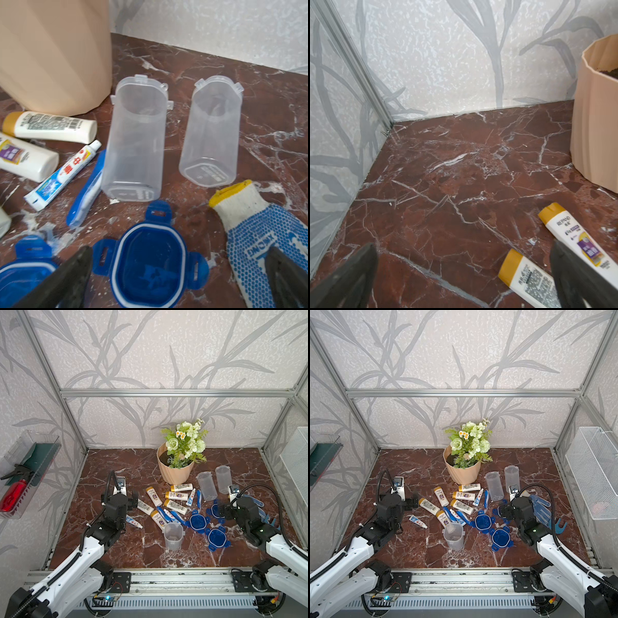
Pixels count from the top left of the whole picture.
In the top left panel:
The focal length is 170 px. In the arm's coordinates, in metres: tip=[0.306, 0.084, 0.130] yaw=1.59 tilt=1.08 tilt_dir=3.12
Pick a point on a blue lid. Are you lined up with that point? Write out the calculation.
Blue lid: at (150, 266)
Spot straight below the gripper: (168, 270)
Offset right in the image ≈ -0.020 m
Offset up in the image ≈ 0.002 m
Image right, in the arm's axes = (cos(yaw), sin(yaw)) = (cos(1.59), sin(1.59)) = (-0.019, 1.000)
Image up, in the arm's axes = (-sin(yaw), cos(yaw)) = (-1.000, -0.019)
Move = offset right × image right + offset up × image up = -0.020 × (-0.019, 1.000) + 0.002 × (-1.000, -0.019) = (-0.002, -0.020) m
Goal = tip + move = (0.306, 0.084) + (-0.002, -0.020) = (0.304, 0.064) m
Distance to move = √((-0.002)² + (-0.020)²) = 0.02010 m
Lined up (within 0.02 m)? 0.02010 ≥ 0.02, so no
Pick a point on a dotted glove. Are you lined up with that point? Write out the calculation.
Dotted glove: at (270, 231)
Spot straight below the gripper: (168, 270)
Offset right in the image ≈ 0.132 m
Offset up in the image ≈ 0.041 m
Image right, in the arm's axes = (cos(yaw), sin(yaw)) = (cos(1.59), sin(1.59)) = (-0.019, 1.000)
Image up, in the arm's axes = (-sin(yaw), cos(yaw)) = (-1.000, -0.019)
Move = offset right × image right + offset up × image up = 0.132 × (-0.019, 1.000) + 0.041 × (-1.000, -0.019) = (-0.044, 0.131) m
Goal = tip + move = (0.306, 0.084) + (-0.044, 0.131) = (0.262, 0.215) m
Distance to move = √((-0.044)² + 0.131²) = 0.138 m
Lined up (within 0.02 m)? 0.138 ≥ 0.02, so no
